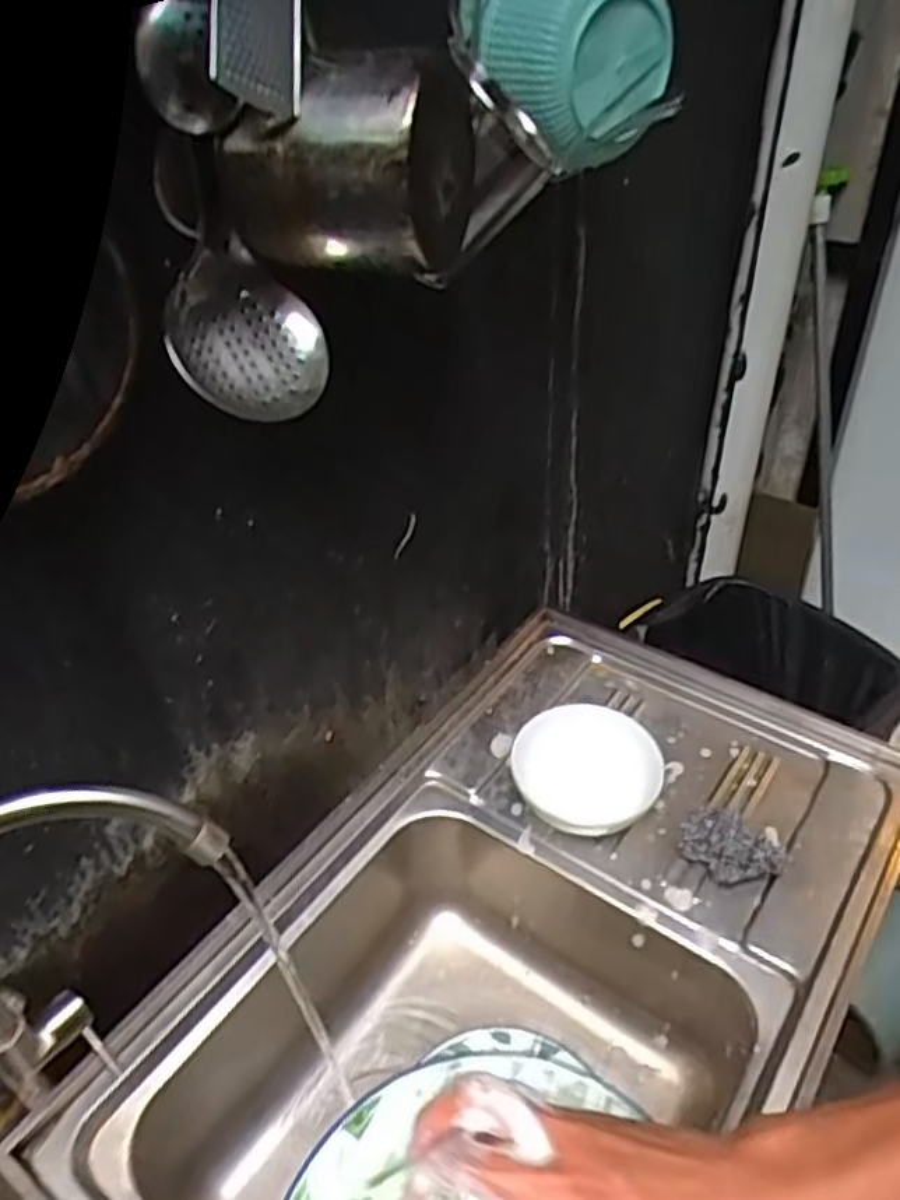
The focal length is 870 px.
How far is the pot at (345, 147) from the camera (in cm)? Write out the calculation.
Endpoints: (217, 160), (474, 160)
Real size: about 15.3 cm
Apparent size = 474 - 217 = 257 px
Depth = focal length * real size / apparent size = 870 * 15.3 / 257 = 51.8 cm
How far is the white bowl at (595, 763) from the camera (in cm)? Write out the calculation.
Endpoints: (509, 768), (664, 768)
Real size: about 15.3 cm
Apparent size = 664 - 509 = 155 px
Depth = focal length * real size / apparent size = 870 * 15.3 / 155 = 85.9 cm
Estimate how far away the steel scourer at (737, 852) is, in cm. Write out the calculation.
Endpoints: (676, 850), (785, 850)
Real size: about 10.1 cm
Apparent size = 785 - 676 = 109 px
Depth = focal length * real size / apparent size = 870 * 10.1 / 109 = 80.6 cm
